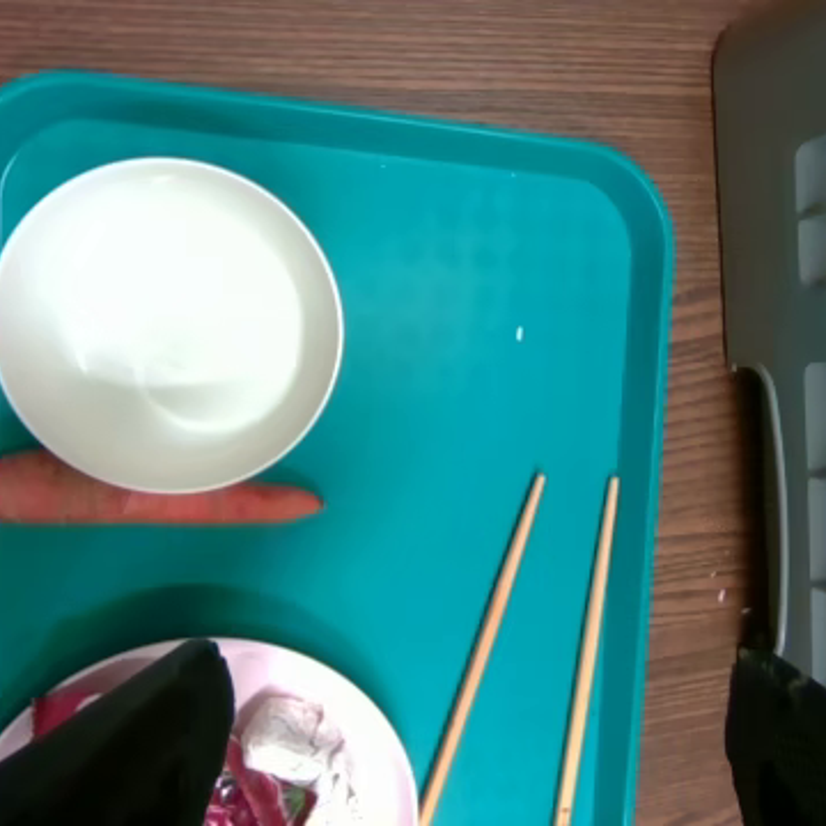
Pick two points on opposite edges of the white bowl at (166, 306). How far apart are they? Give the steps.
Physical size ~ 11.7 cm
Edges: (166, 159), (166, 492)
Size in pixels = 492 - 159 = 333 px
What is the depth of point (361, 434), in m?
0.33
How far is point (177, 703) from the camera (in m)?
0.08
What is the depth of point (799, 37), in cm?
31.6
